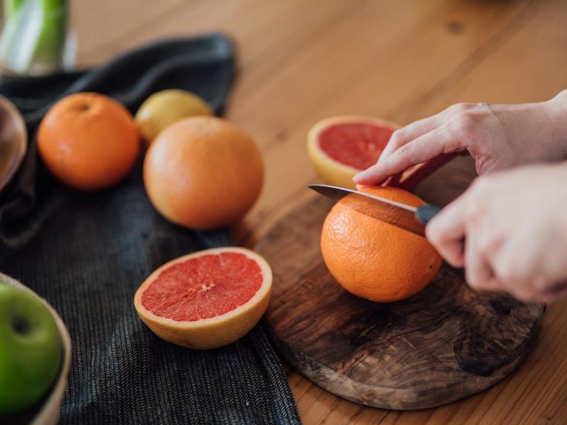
**Question:** distance from camera to the yellow lemon? Answer in inches. A rough figure will do.
**Answer:** 34

**Question:** distance from camera to the sliced citrus half located at column 206, row 297? Answer in inches. A rough figure will do.
**Answer:** 28

**Question:** distance from camera to the knife located at column 384, row 208? Answer in inches. A rough figure will do.
**Answer:** 27

**Question:** distance from camera to the whole orange located at column 376, row 250? Answer in inches. A rough figure will do.
**Answer:** 27

